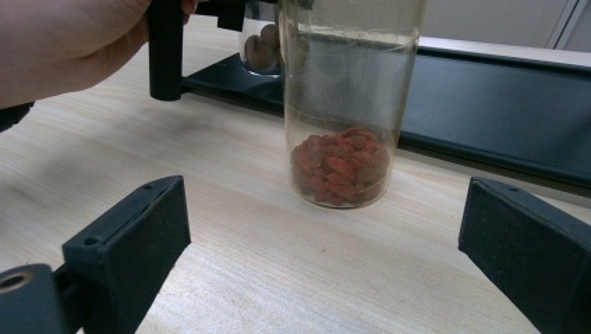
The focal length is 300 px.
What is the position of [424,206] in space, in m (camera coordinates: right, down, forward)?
(0.075, 0.023, 0.176)

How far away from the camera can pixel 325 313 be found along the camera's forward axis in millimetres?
128

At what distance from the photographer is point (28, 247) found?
16.0 centimetres

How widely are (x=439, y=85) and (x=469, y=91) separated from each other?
2.6 centimetres

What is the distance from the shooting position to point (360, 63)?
12.9 centimetres

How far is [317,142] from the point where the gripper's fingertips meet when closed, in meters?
0.047

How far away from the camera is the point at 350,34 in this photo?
0.122 meters

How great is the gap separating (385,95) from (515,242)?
0.086 metres

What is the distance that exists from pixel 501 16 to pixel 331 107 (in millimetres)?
1577

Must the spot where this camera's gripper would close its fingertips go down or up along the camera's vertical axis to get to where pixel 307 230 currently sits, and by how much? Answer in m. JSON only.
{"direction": "down", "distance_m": 0.028}

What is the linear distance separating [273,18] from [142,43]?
104 mm

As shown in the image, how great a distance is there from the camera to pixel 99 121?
266 mm

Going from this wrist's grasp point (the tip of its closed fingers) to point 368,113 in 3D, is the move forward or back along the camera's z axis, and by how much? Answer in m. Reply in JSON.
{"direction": "forward", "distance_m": 0.031}

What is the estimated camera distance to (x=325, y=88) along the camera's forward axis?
0.137 metres

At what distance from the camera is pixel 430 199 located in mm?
180

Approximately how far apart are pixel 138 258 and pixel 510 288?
91 millimetres

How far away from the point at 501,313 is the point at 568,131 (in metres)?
0.171

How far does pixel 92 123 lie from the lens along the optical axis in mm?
265

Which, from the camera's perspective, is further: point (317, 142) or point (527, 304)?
point (317, 142)

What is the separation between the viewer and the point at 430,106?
0.839 feet

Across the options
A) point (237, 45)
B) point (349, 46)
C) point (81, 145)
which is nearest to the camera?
point (349, 46)

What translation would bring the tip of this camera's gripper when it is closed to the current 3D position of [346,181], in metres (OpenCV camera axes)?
(0.019, 0.001, 0.052)

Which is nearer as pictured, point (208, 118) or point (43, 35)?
point (43, 35)

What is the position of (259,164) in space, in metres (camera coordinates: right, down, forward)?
(-0.024, -0.001, 0.211)

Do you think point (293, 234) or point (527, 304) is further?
point (293, 234)

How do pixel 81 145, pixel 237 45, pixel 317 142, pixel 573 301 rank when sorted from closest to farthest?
1. pixel 573 301
2. pixel 317 142
3. pixel 81 145
4. pixel 237 45

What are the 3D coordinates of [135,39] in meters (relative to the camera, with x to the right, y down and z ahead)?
(-0.110, -0.088, 0.207)
